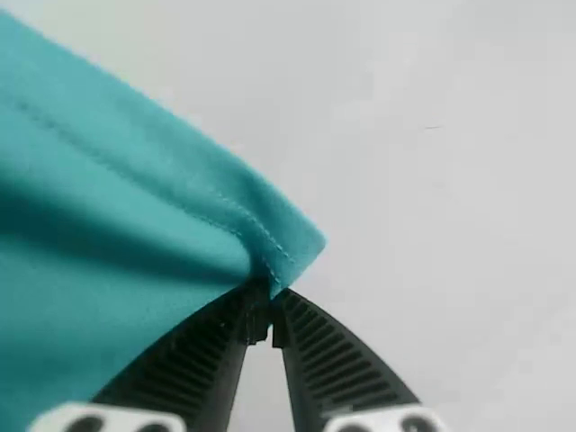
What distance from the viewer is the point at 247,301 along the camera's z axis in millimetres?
118

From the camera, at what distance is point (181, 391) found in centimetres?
8.4

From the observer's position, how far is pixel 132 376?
3.35 inches

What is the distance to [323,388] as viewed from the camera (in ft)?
0.283

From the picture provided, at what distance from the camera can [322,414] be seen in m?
0.082

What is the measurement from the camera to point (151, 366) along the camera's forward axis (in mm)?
88

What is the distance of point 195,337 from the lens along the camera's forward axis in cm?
10.0

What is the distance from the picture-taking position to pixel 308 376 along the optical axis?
9.0cm
